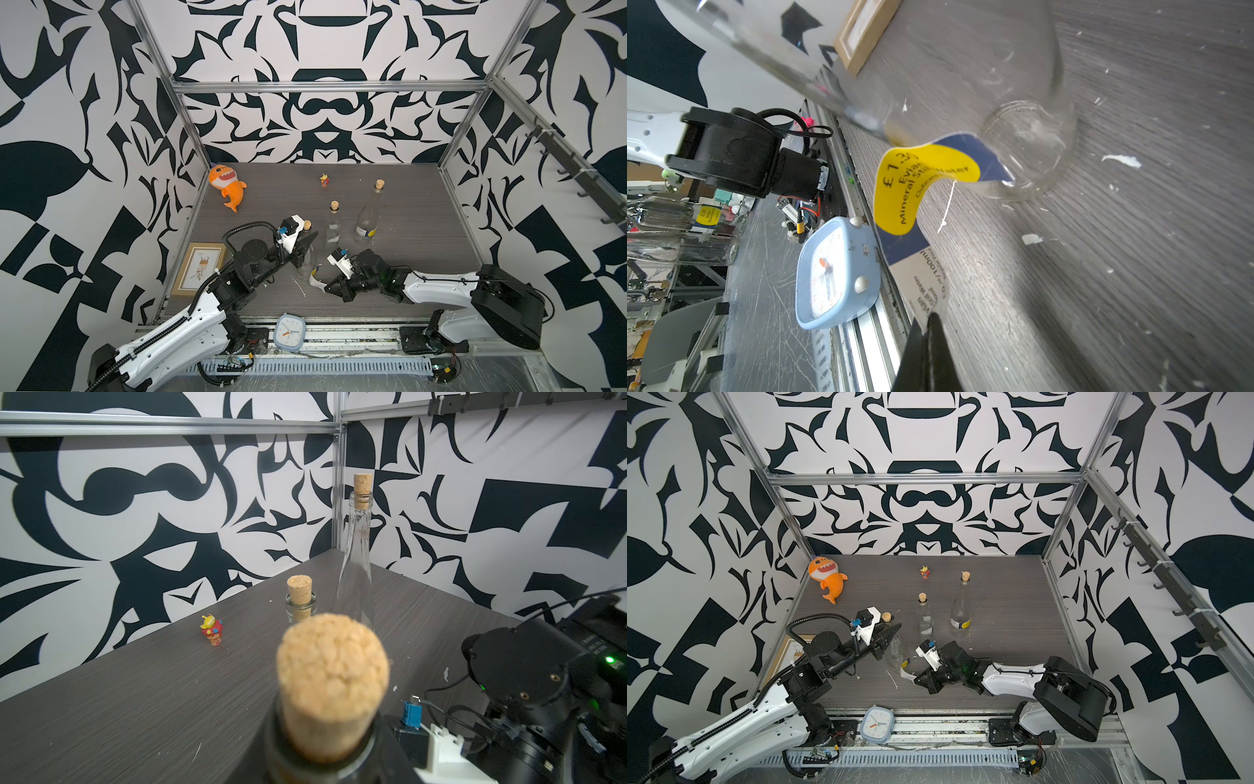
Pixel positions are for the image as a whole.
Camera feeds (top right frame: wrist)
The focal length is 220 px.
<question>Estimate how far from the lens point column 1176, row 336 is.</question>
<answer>approximately 8.9 centimetres</answer>
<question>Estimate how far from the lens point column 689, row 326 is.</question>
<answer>approximately 88.0 centimetres</answer>
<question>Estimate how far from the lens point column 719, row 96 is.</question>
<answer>approximately 46.6 centimetres</answer>
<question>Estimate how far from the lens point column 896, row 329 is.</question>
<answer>approximately 18.6 centimetres</answer>
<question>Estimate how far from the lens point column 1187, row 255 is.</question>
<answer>approximately 9.2 centimetres</answer>
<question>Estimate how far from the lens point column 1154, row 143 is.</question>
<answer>approximately 10.6 centimetres</answer>
